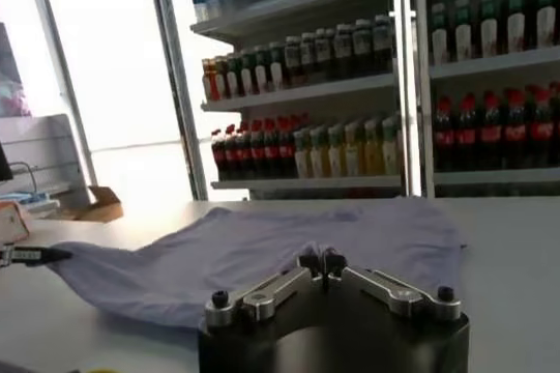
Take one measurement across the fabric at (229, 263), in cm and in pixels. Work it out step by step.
True size ≈ 57.1 cm
Endpoints: (71, 287), (455, 231)
Size in the image = √((455 − 71)² + (287 − 231)²) = 388 px
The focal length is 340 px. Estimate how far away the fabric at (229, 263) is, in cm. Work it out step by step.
Distance from the camera = focal length × true size / size in the image = 340 × 57.1 / 388 = 50.0 cm
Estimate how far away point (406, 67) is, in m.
1.047
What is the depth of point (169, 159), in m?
2.566
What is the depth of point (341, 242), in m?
0.574
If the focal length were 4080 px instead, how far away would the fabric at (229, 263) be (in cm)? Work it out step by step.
Distance from the camera = focal length × true size / size in the image = 4080 × 57.1 / 388 = 600.4 cm
